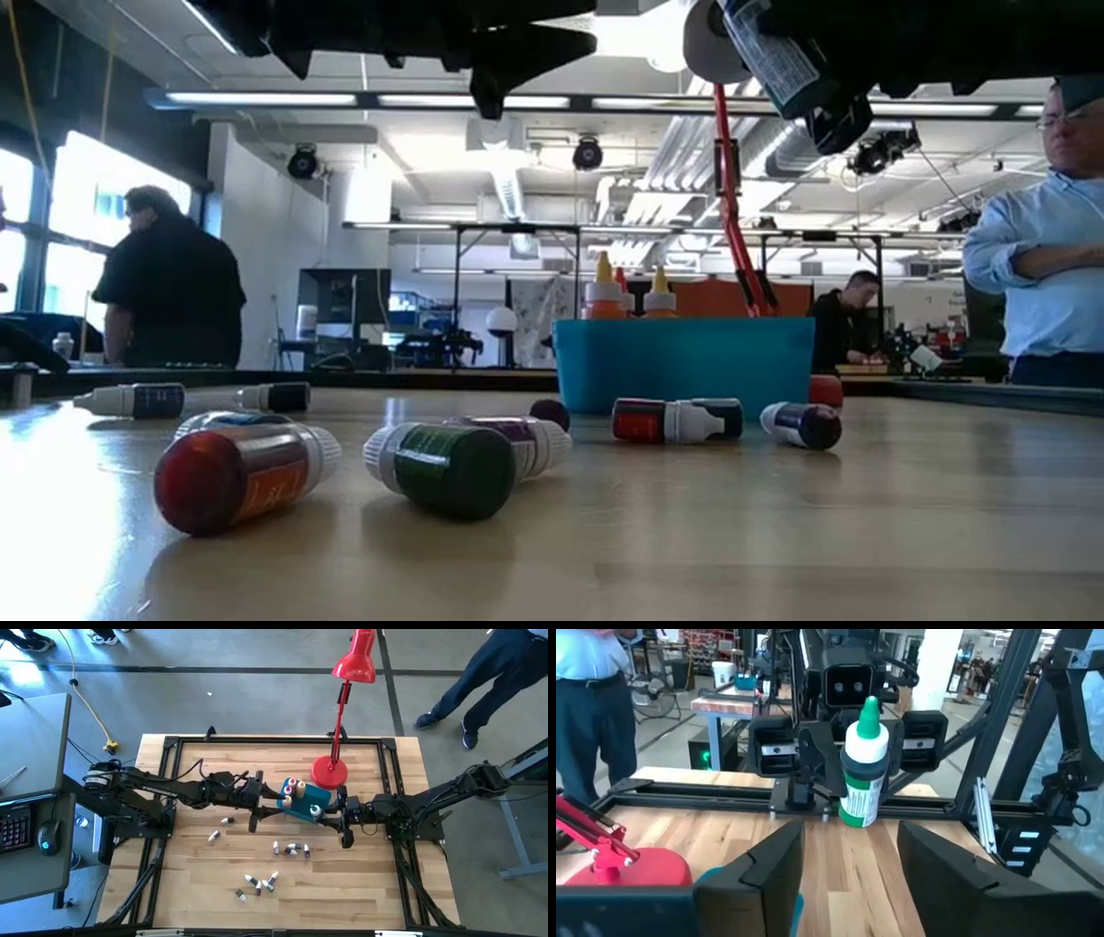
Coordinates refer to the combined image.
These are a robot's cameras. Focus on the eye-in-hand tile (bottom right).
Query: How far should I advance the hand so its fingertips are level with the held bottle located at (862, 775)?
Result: Around 0.075 m forward.
